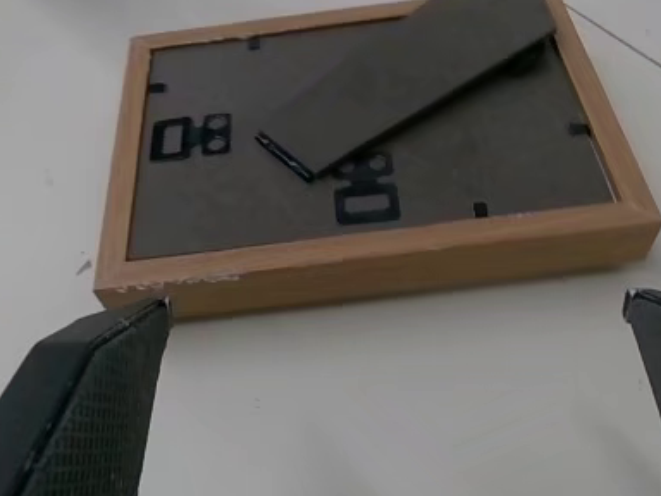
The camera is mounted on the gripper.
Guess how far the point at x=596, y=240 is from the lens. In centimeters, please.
Approximately 19.3 centimeters.
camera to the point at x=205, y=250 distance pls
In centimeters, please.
Estimated at 20.2 centimeters.
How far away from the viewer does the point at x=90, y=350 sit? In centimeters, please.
Somewhere near 7.5 centimeters.
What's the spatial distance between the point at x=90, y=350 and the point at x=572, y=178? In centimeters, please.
Somewhere around 16.7 centimeters.
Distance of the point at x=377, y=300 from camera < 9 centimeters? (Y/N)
N
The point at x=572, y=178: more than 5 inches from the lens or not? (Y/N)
Y
